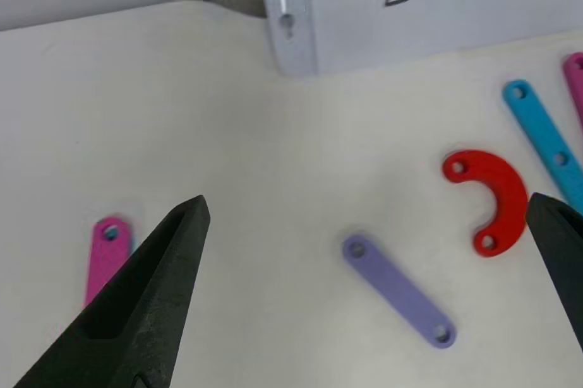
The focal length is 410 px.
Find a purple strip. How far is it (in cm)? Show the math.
Position in the image: (399, 290)
Opposite edges: (347, 239), (452, 344)
Span in pixels = sqrt((452 - 347)^2 + (344 - 239)^2) = 148 px
Physical span: about 8.8 cm
Depth = focal length * physical span / span in pixels = 410 * 8.8 / 148 = 24.4 cm
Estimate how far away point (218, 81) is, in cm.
26.4
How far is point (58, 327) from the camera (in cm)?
23.4
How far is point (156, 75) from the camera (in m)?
0.261
